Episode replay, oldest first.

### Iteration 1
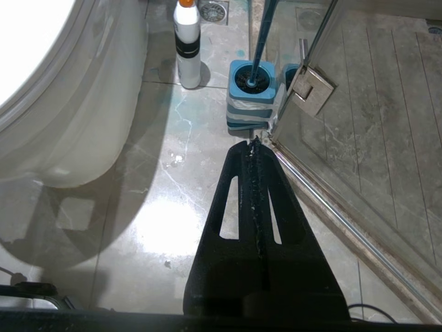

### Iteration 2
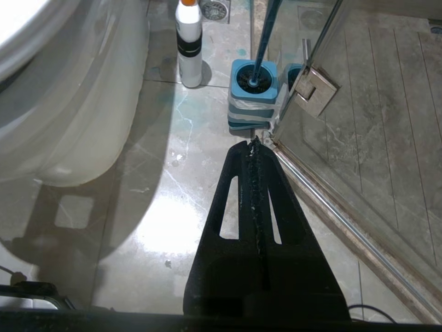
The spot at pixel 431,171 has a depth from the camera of 45 cm.
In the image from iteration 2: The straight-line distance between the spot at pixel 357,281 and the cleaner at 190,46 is 65 cm.
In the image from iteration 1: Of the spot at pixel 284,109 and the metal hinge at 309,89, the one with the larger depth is the spot at pixel 284,109.
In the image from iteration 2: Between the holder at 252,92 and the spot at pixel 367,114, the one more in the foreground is the spot at pixel 367,114.
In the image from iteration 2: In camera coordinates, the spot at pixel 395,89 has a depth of 40 cm.
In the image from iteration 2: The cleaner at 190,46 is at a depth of 66 cm.
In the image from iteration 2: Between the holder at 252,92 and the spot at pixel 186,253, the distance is 38 cm.
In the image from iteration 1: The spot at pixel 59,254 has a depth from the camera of 66 cm.
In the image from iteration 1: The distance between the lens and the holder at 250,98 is 63 cm.
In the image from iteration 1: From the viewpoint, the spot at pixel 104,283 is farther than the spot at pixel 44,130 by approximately 25 cm.
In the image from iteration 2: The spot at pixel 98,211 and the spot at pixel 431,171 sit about 66 cm from each other.
